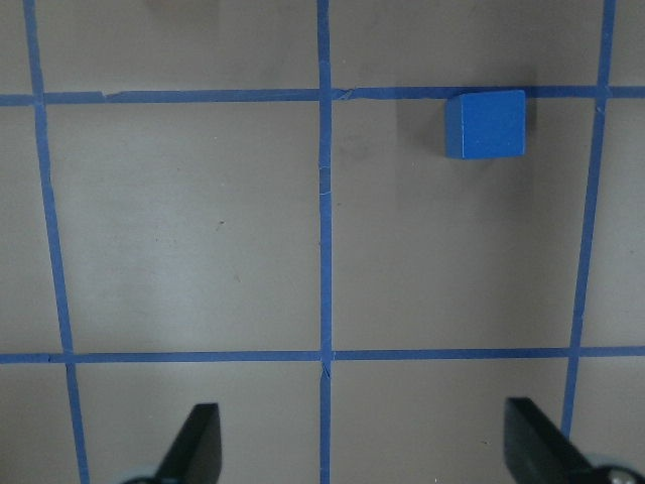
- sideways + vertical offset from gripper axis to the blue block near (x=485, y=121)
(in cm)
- 11.0 cm to the right, then 13.2 cm up
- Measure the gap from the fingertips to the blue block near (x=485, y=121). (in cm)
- 27.1 cm
